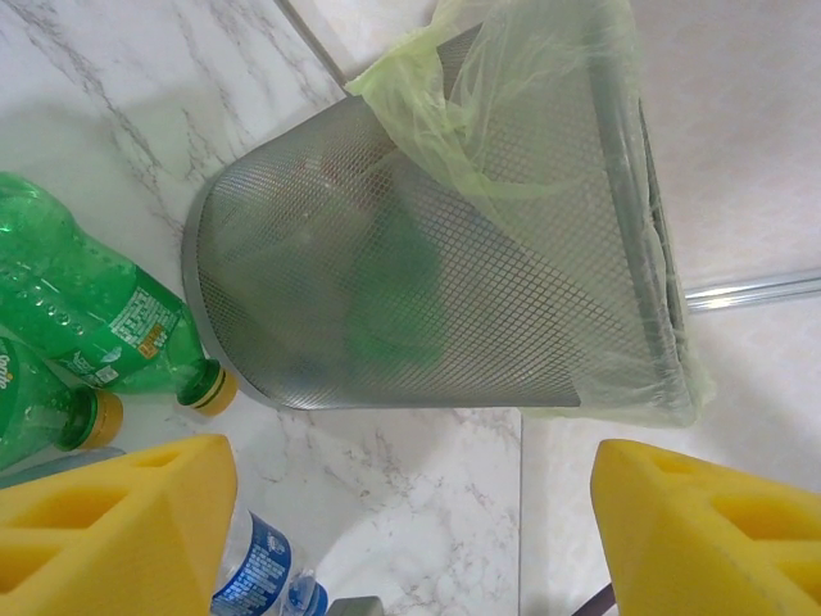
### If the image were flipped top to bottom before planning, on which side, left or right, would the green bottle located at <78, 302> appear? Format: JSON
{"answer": "left"}

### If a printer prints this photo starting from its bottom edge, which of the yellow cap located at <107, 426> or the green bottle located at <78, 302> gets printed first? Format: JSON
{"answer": "the yellow cap"}

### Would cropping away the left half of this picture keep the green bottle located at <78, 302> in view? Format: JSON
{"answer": "no"}

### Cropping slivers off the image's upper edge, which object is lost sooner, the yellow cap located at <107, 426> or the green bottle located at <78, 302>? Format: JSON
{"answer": "the green bottle"}

